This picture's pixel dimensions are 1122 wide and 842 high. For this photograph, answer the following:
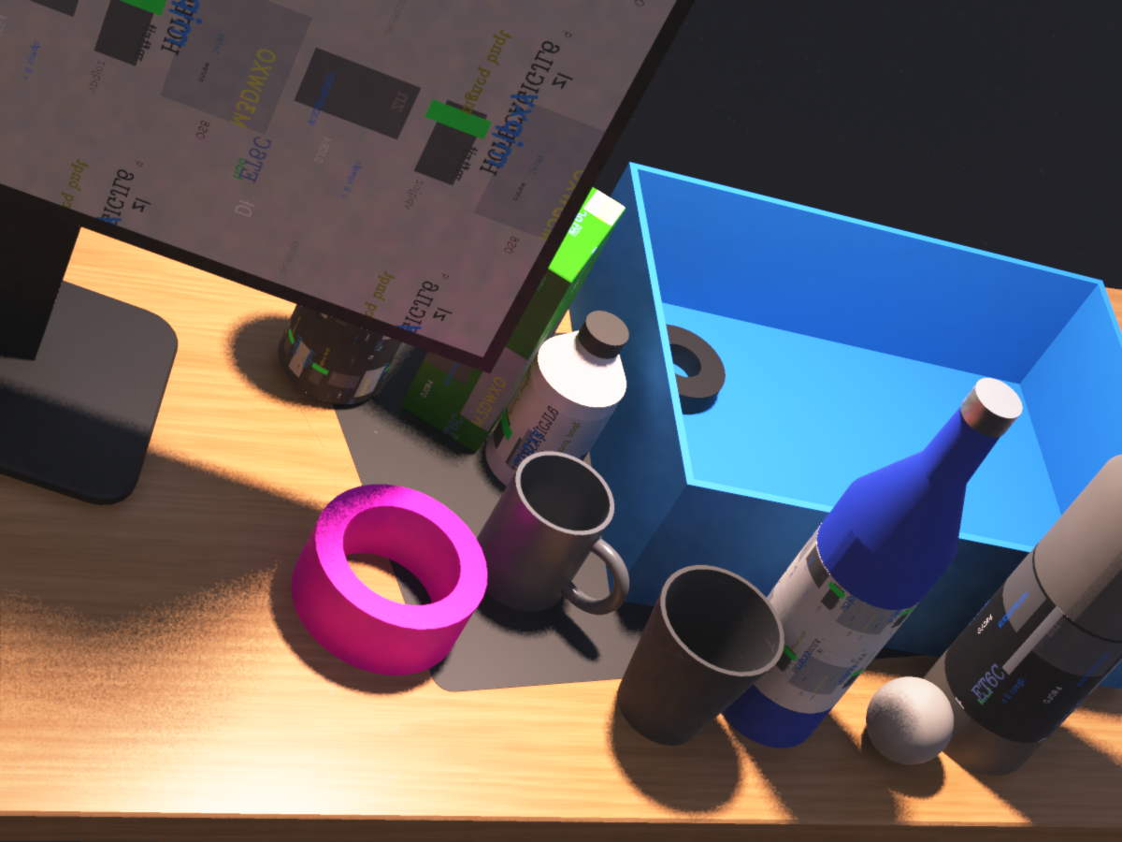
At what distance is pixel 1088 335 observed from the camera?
1745 millimetres

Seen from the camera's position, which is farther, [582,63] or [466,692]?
[466,692]

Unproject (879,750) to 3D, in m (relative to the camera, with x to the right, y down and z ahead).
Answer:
(0.207, 0.214, 1.482)

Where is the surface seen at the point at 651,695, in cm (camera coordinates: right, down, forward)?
(5.5, 16.8, 139.9)

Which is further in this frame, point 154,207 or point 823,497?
point 823,497

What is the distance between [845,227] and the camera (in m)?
1.675

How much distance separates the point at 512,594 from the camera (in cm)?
144.5

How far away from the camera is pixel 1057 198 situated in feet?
11.850

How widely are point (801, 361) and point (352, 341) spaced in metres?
0.416

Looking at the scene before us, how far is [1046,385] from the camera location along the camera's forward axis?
70.34 inches

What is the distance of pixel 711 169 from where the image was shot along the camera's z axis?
3.294 m

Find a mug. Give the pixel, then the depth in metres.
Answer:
(546, 550), 1.414 metres

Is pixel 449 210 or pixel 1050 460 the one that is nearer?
pixel 449 210

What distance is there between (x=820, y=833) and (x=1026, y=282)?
50.5cm

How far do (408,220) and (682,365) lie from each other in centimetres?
41.1

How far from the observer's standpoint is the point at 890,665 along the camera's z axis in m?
1.556

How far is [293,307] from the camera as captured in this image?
155.9cm

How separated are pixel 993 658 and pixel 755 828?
7.59 inches
